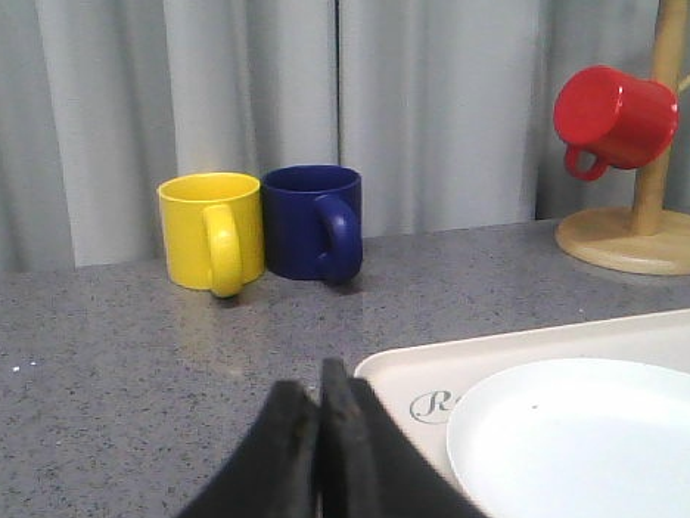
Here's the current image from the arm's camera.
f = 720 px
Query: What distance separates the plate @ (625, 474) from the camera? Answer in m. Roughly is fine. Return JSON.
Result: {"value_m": 0.38}
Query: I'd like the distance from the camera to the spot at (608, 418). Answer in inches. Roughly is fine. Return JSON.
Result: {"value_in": 17}
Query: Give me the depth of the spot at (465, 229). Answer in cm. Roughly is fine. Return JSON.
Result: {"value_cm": 74}
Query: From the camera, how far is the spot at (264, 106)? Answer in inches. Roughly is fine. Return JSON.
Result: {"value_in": 27}
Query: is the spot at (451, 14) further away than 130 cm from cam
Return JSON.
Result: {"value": false}
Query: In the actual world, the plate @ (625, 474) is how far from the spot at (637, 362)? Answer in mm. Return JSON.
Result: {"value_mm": 121}
